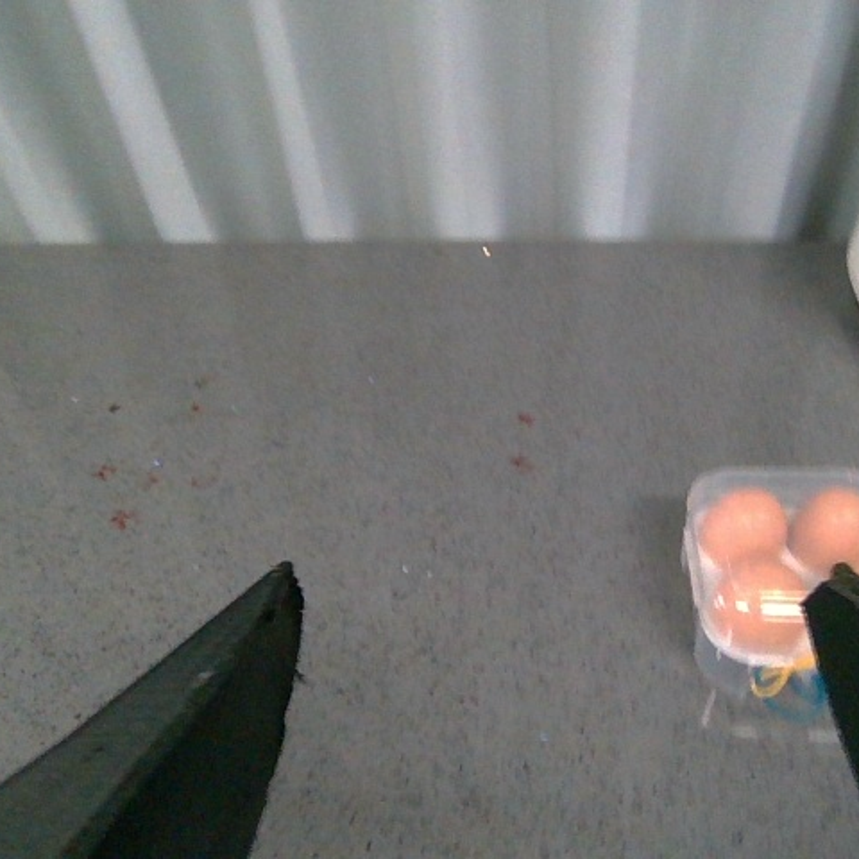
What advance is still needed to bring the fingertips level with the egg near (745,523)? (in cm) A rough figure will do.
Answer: 21
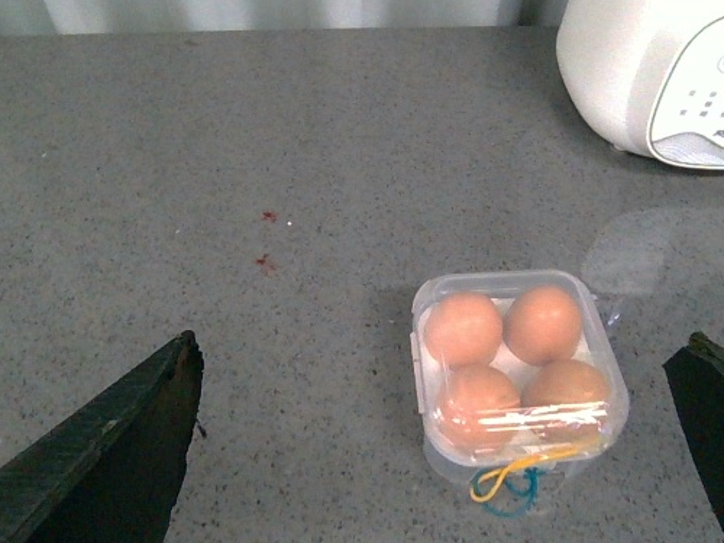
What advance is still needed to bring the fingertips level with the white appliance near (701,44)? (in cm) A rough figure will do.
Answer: 31
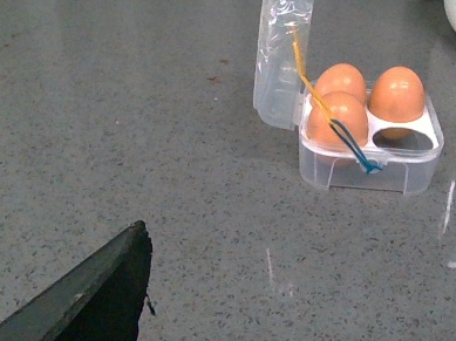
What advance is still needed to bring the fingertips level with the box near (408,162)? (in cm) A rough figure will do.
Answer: 18
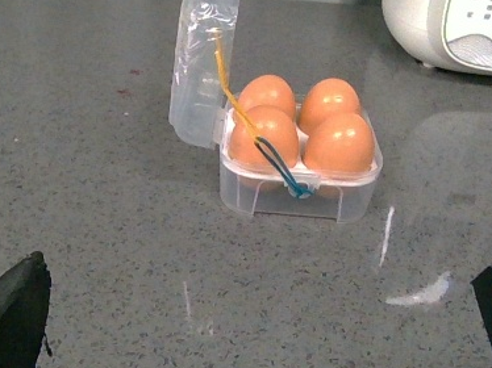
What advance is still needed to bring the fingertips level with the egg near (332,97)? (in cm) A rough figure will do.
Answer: 24
